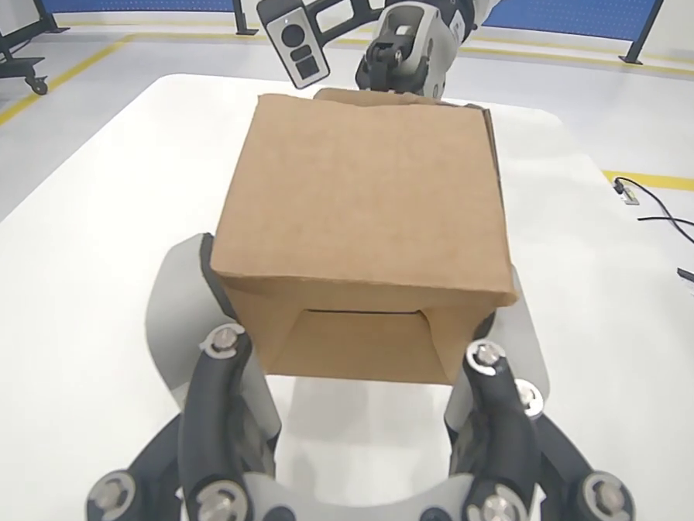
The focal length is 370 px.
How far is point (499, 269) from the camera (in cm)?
9.4
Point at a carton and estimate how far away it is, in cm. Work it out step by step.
Position in the image: (362, 190)
Endpoints: (218, 226), (508, 245)
Size in the image = √((508 - 218)² + (245 - 226)²) = 291 px
Actual size ≈ 7.8 cm
Depth = focal length × actual size / size in the image = 370 × 7.8 / 291 = 9.9 cm
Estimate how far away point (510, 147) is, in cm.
46.7
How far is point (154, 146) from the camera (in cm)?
40.0
